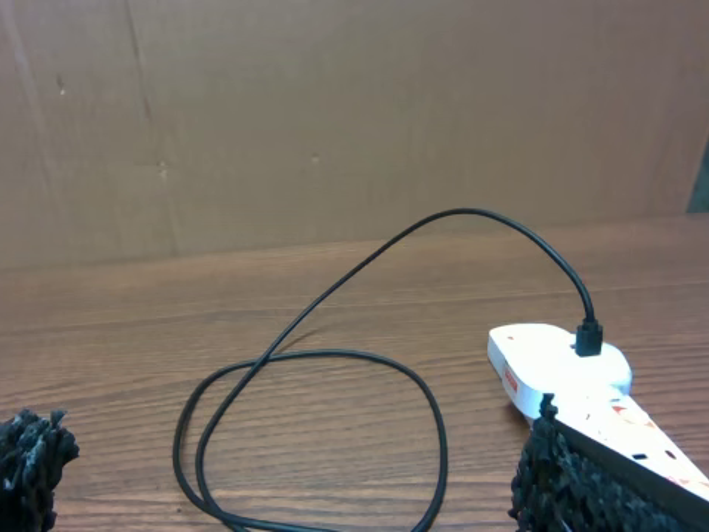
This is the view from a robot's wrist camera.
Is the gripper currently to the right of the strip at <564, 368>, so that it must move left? no
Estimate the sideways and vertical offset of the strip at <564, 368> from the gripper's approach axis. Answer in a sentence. Move 165 millimetres right and 109 millimetres down.
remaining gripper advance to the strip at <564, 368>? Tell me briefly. 169 millimetres from the fingertips.
